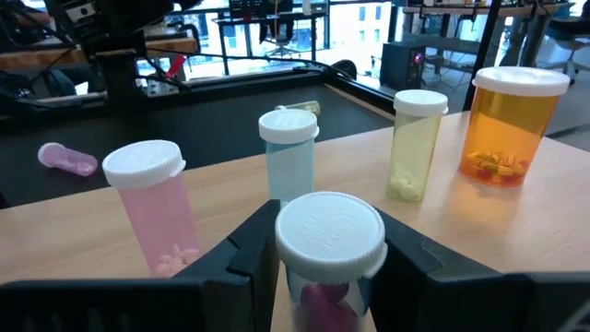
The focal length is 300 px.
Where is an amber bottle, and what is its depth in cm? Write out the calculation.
Location: (510, 124)
Edge pixels: (503, 186), (523, 67)
Span in the image = sqrt((523 - 503)^2 + (186 - 67)^2) = 121 px
Actual span: about 7.4 cm
Distance = focal length * actual span / span in the image = 300 * 7.4 / 121 = 18.3 cm
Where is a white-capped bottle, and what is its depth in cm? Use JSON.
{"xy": [329, 242], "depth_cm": 7.5}
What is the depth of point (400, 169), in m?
0.176
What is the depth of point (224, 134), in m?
0.391
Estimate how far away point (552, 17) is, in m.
2.694
